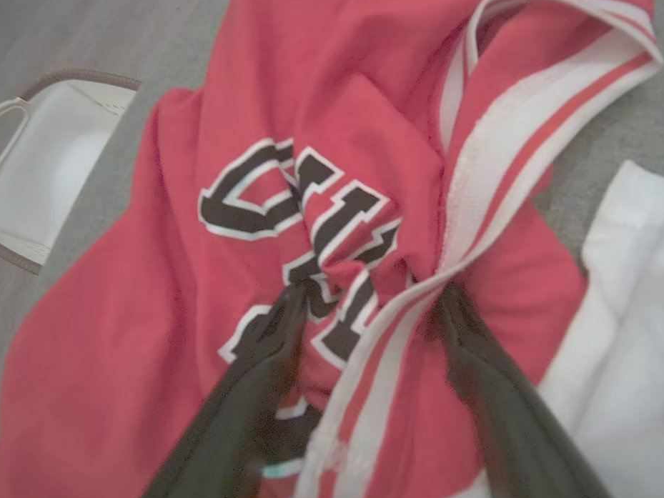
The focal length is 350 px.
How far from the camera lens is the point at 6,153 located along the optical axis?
50.0 centimetres

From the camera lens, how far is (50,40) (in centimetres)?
80.8

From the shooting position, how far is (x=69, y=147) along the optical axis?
1.696ft

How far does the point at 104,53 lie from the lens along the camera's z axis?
76.2 cm

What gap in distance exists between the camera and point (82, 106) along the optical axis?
0.496 meters

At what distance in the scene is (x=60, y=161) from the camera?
0.517 meters

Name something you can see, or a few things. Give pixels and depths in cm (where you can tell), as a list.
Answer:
- garment (148, 335)
- white basket (35, 177): 50.8 cm

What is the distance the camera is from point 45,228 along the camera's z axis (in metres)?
0.494

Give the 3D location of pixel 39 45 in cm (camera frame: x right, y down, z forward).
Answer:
(-63.6, -44.4, 81.0)

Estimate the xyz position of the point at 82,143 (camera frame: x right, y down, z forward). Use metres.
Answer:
(-0.343, -0.145, 0.515)

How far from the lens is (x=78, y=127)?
20.09 inches
